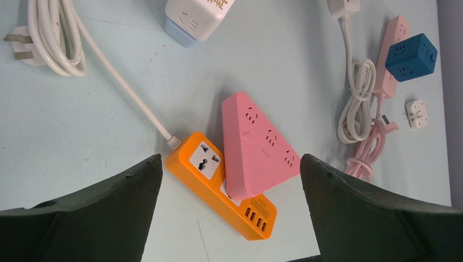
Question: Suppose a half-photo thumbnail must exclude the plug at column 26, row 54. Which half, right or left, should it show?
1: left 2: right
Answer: 2

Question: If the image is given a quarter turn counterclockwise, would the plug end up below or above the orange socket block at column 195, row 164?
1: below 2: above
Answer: 1

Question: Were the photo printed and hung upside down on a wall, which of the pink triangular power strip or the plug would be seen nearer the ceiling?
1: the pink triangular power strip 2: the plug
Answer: 1

